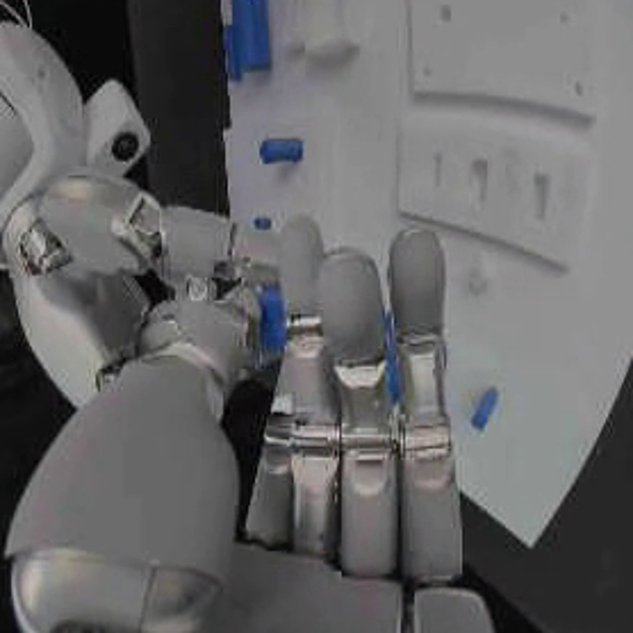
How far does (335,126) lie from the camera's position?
23.4 centimetres

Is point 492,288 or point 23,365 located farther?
point 23,365

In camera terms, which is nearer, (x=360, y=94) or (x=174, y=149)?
(x=360, y=94)

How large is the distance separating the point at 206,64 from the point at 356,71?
0.23 metres

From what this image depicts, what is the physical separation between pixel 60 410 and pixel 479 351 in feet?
4.10

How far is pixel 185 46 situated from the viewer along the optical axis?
34.2 cm

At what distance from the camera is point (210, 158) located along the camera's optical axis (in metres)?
0.37

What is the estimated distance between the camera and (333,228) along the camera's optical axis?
0.26m

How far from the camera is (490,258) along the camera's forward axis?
0.600 ft

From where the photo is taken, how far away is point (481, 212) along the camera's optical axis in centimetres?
17.4

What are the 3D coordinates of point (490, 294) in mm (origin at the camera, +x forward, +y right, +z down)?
(189, 113, -14)

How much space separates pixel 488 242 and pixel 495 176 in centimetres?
3.3

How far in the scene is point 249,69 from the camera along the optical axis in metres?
0.27

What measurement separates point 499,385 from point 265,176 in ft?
0.80

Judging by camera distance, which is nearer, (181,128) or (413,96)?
(413,96)

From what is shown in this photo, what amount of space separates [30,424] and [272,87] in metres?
1.20

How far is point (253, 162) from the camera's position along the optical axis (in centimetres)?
29.2

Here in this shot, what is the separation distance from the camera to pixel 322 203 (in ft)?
0.83

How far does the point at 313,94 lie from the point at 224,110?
145 mm

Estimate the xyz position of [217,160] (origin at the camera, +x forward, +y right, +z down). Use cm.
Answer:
(36.7, -11.9, -16.4)

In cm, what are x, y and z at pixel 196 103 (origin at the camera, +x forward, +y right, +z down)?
(36.1, -14.6, -23.5)

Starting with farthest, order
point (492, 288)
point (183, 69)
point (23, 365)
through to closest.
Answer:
point (23, 365), point (183, 69), point (492, 288)

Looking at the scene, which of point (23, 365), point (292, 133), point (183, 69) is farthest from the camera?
point (23, 365)
